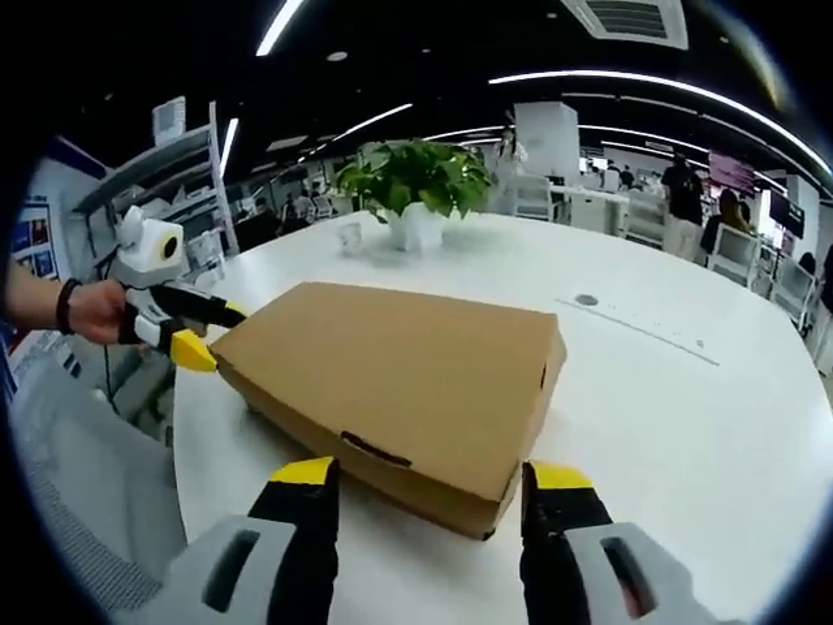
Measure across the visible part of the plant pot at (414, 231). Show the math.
Real span ≈ 14.0 cm
Edge pixels: (391, 234), (443, 220)
Span in the image = √((443 - 391)² + (234 - 220)²) = 54 px
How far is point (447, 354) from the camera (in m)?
0.160
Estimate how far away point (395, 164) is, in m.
0.509
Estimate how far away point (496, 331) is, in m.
0.173
